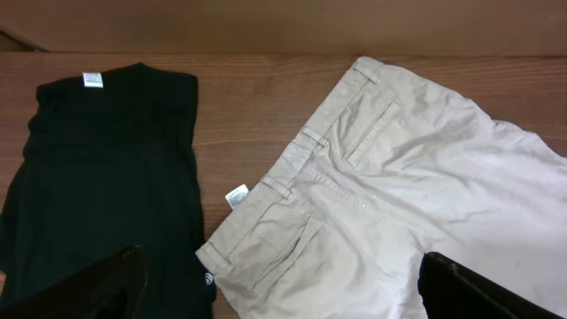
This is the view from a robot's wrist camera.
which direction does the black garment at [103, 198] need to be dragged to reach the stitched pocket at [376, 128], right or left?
Right.
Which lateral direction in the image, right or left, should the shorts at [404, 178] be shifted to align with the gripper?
Left.
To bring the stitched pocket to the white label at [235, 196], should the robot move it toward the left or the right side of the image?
Left.
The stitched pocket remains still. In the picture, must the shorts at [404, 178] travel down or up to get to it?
Up.
